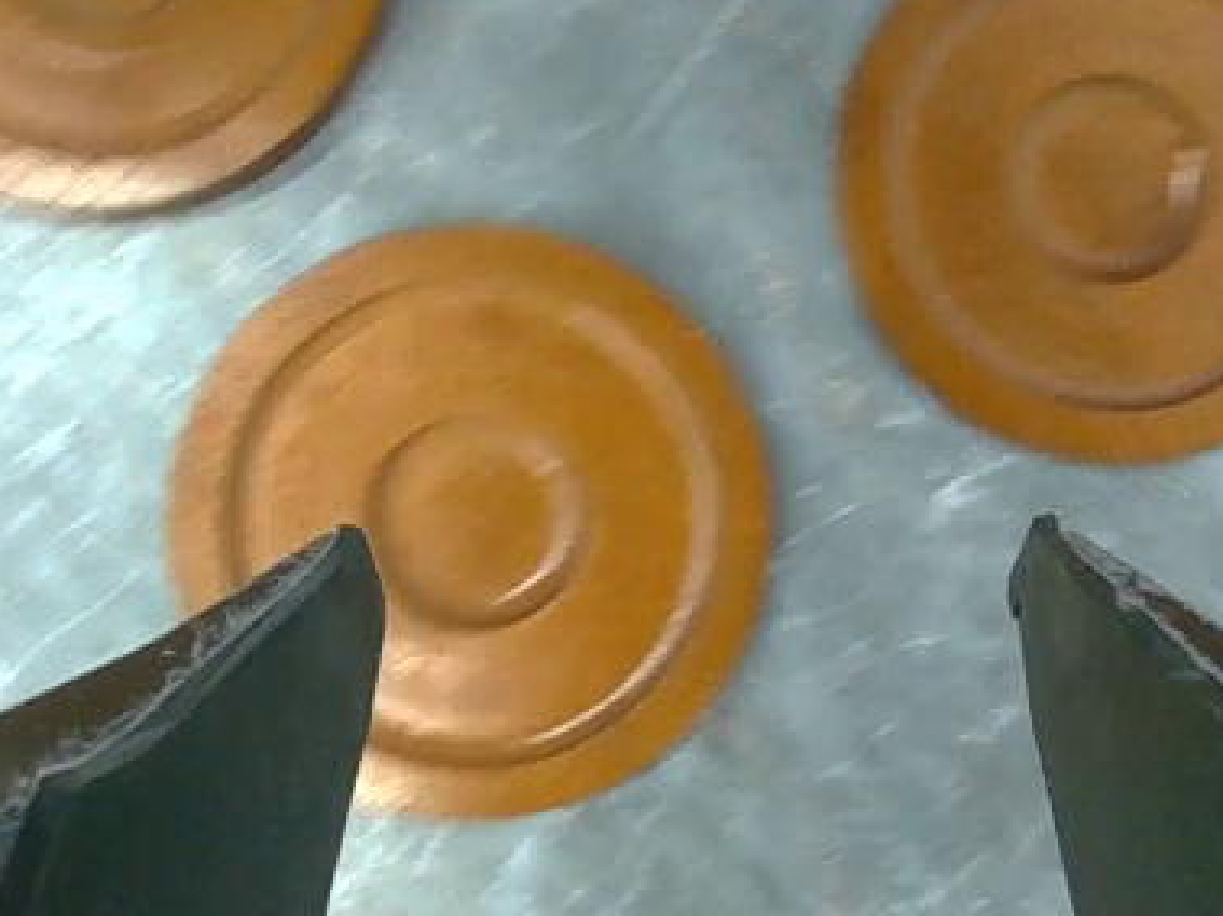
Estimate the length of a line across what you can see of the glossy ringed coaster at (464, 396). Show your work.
True size ≈ 10.9 cm
Edges: (291, 288), (681, 738)
Apparent size = √((681 − 291)² + (738 − 288)²) = 595 px
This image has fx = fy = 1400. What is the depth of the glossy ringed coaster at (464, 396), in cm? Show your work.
Depth = focal length × true size / apparent size = 1400 × 10.9 / 595 = 25.6 cm
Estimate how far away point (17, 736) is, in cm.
9.0
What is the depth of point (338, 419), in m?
0.256
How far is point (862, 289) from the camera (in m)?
0.266
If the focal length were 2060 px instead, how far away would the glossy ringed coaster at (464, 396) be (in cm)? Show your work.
Depth = focal length × true size / apparent size = 2060 × 10.9 / 595 = 37.7 cm
